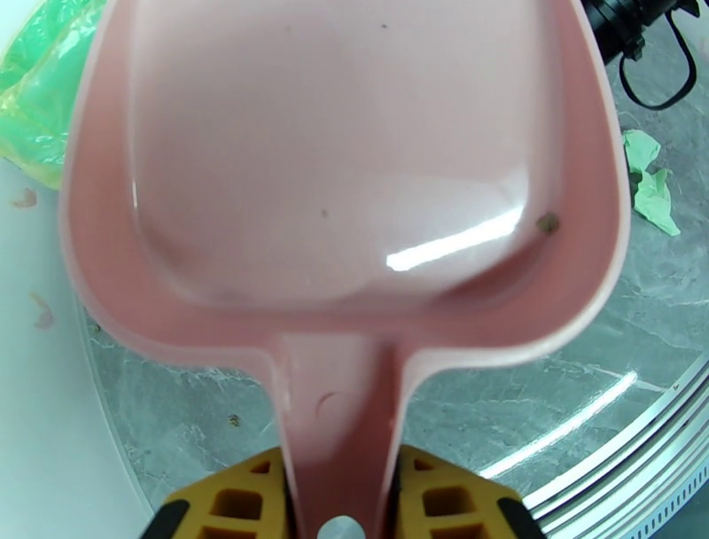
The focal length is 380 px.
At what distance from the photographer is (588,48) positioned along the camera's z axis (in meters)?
0.067

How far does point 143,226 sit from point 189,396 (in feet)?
1.011

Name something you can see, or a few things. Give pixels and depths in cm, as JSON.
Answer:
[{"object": "dustpan", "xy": [337, 177], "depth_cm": 9.3}]

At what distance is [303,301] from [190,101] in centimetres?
6.4

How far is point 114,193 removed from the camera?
8.4 cm

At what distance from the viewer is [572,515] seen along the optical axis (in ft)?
0.829

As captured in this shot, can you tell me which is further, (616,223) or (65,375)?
(65,375)

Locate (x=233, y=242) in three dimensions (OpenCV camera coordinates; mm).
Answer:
(-29, -9, 95)

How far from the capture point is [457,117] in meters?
0.090

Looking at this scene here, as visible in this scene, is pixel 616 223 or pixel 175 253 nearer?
pixel 616 223

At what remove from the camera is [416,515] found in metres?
0.062

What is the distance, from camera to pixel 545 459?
27.3cm

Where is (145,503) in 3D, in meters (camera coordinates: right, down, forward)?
(-0.245, 0.275, 0.336)

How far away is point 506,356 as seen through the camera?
0.208ft

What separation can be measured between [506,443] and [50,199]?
70.8 cm

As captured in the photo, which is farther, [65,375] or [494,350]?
[65,375]

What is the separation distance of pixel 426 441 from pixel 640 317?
0.246 meters

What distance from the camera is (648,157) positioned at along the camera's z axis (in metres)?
0.277
